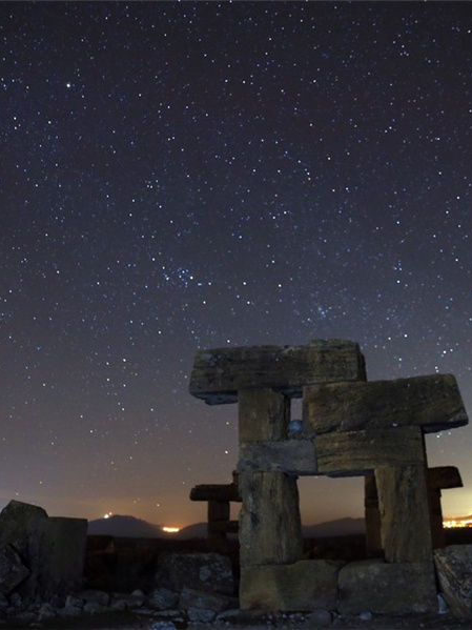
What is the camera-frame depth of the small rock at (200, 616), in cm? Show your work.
Edge pixels: (186, 614), (216, 616)
Actual size parallel to the image plane ≈ 35.5 cm
Size in pixels = √((216 - 186)² + (616 - 614)²) = 30 px
Focal length ≈ 620 px
Distance = focal length · actual size / size in pixels = 620 · 35.5 / 30 = 733.7 cm
